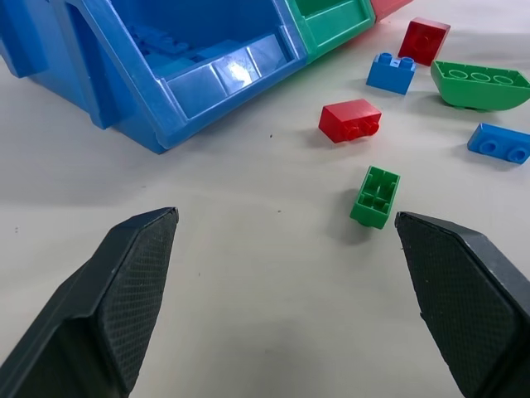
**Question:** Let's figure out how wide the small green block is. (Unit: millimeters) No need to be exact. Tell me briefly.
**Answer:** The small green block: about 17 mm.

